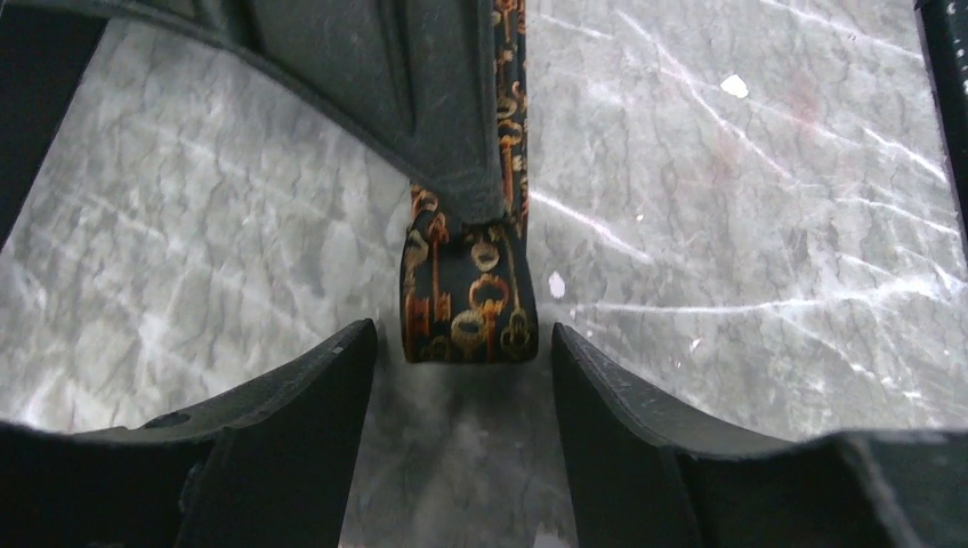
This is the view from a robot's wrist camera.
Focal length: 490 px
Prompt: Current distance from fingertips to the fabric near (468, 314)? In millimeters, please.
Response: Something like 22 mm.

